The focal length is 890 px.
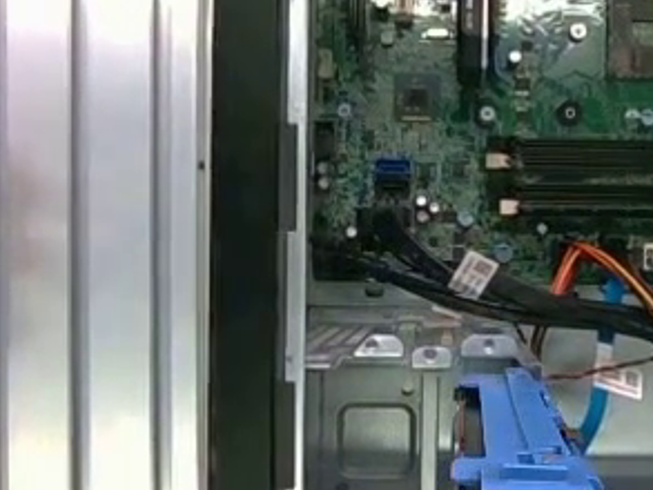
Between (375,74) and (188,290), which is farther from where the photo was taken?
(188,290)

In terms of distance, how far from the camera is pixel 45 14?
17.97 inches

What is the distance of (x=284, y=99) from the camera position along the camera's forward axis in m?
0.264

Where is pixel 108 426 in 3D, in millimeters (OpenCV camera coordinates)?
(-105, 89, 451)

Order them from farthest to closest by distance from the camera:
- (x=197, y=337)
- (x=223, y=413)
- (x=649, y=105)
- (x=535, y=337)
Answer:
(x=197, y=337) > (x=649, y=105) > (x=535, y=337) > (x=223, y=413)

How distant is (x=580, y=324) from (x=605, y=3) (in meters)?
0.158

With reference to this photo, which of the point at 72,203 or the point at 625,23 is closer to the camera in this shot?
the point at 625,23

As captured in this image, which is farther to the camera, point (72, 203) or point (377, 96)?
point (72, 203)

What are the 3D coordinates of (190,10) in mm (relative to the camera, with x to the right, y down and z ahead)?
(-65, -114, 446)

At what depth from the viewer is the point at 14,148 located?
0.458 metres

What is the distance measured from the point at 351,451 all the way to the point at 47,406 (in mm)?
150

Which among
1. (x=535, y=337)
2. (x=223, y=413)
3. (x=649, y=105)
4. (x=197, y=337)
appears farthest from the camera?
(x=197, y=337)

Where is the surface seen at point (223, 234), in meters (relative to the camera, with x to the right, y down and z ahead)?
(-0.029, -0.003, 0.263)

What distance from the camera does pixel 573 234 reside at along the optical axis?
396mm

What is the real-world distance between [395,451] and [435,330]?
8.7 centimetres

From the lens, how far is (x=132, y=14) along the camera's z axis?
0.450 m

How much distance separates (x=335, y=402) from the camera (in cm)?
43.1

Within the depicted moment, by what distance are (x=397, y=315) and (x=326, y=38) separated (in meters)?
0.134

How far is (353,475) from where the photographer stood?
1.406 ft

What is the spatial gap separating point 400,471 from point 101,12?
266mm

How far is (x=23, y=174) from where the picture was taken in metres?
0.458

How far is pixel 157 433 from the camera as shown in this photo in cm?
44.7

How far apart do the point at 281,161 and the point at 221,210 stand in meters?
0.022
